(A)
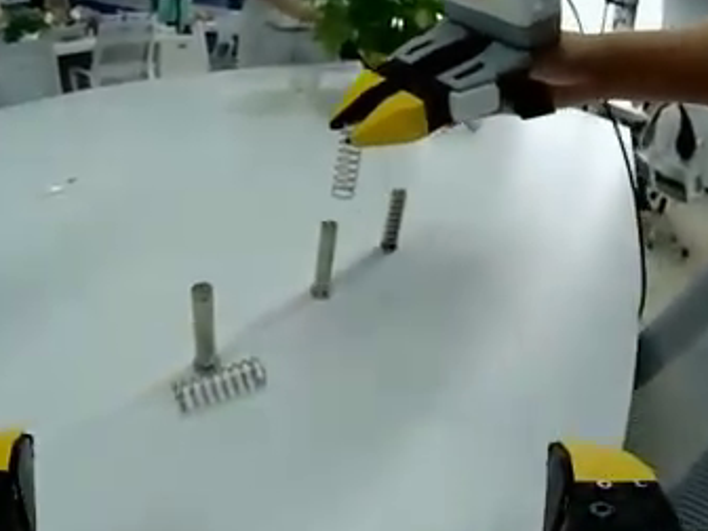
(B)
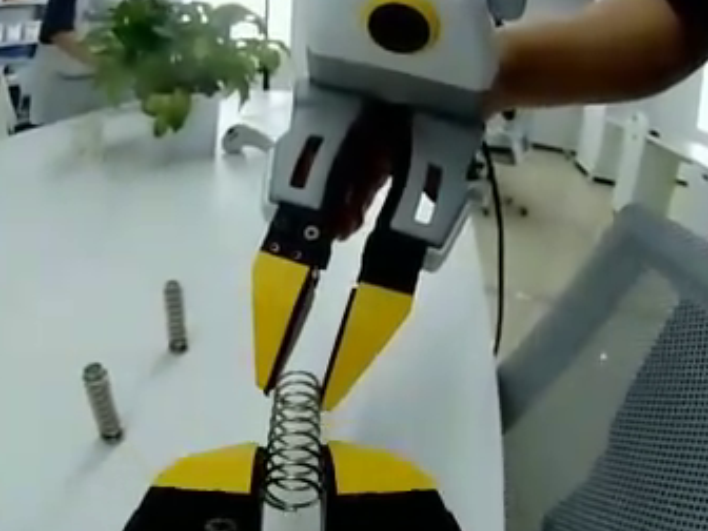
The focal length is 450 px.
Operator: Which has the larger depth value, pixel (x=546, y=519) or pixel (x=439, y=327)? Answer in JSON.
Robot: {"result": "pixel (x=439, y=327)"}
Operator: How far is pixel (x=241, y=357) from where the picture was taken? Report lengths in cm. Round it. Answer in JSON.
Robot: {"result_cm": 32}
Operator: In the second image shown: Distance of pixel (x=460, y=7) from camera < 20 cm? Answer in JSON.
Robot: {"result": true}
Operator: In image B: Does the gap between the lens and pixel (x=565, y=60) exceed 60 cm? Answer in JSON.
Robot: {"result": false}
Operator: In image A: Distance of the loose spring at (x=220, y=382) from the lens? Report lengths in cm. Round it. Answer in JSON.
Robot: {"result_cm": 24}
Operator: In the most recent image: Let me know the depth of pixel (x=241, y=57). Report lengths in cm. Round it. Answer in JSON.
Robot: {"result_cm": 75}
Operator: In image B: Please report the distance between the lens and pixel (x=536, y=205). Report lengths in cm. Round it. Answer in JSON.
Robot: {"result_cm": 369}
